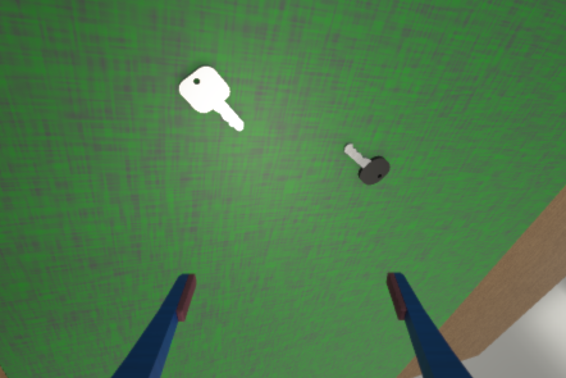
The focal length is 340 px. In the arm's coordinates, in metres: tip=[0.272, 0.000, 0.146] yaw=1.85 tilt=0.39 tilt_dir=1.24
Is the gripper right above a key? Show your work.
Key: at (209, 94)
Going straight down, the gripper lands at: (228, 114)
Gap right in the image: about -0.009 m
Gap up in the image: about 0.015 m
Image right, in the arm's axes = (cos(yaw), sin(yaw)) = (cos(1.85), sin(1.85)) = (-0.276, 0.961)
Image up, in the arm's axes = (-sin(yaw), cos(yaw)) = (-0.961, -0.276)
Move = gap right * image right + gap up * image up = -0.009 * (-0.276, 0.961) + 0.015 * (-0.961, -0.276) = (-0.012, -0.013) m
Target = tip + move = (0.272, 0.000) + (-0.012, -0.013) = (0.260, -0.013) m
Distance to move = sqrt((-0.012)^2 + (-0.013)^2) = 0.018 m
Lined up (within 0.02 m)? 0.018 < 0.02, so yes
